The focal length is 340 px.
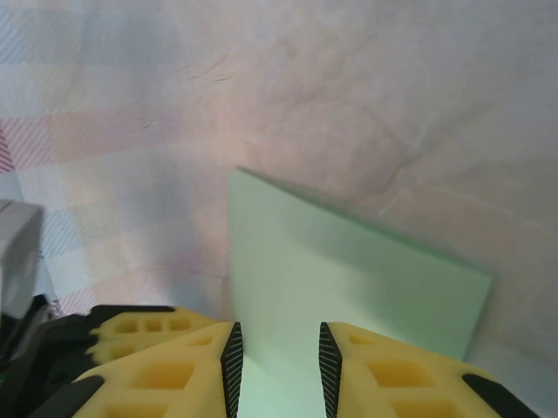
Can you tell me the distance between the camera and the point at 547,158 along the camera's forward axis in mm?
64

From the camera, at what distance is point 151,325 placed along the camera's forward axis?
0.537ft

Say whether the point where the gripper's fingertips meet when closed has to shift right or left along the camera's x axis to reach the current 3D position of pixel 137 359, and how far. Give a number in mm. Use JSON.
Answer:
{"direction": "left", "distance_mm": 29}

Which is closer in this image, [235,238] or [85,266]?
[235,238]

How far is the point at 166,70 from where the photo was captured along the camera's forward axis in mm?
148

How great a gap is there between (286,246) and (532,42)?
0.288 feet

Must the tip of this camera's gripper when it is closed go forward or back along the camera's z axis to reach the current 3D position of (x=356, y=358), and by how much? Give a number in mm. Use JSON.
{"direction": "back", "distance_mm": 25}

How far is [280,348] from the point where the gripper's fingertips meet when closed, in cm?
6.0

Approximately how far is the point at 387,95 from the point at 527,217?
0.132 ft

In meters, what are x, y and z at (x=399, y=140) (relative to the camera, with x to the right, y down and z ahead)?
(0.030, -0.017, 0.083)

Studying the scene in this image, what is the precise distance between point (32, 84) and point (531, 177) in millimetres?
390

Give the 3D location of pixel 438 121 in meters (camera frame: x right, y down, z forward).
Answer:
(0.037, -0.020, 0.076)

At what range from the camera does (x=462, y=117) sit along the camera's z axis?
0.07 m

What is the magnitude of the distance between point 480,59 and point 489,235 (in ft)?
0.12

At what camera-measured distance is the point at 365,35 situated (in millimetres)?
82

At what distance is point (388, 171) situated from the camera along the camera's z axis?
88 mm

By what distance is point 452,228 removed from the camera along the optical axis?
0.264 feet

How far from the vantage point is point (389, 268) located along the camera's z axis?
0.10 metres

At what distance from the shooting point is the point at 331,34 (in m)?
0.09

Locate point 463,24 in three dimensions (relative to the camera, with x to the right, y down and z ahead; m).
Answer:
(0.037, -0.037, 0.067)

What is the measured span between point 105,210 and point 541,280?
0.28 meters

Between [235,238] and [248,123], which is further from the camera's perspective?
[235,238]

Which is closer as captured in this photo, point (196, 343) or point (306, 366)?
point (196, 343)

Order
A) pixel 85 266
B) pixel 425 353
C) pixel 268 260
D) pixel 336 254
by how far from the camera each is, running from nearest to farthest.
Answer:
pixel 425 353 → pixel 336 254 → pixel 268 260 → pixel 85 266

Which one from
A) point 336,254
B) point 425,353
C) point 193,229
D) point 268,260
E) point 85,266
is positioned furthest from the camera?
point 85,266

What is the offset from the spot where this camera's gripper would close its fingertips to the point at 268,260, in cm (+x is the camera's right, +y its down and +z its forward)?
(-0.4, -1.5, 4.2)

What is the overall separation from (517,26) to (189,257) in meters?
0.16
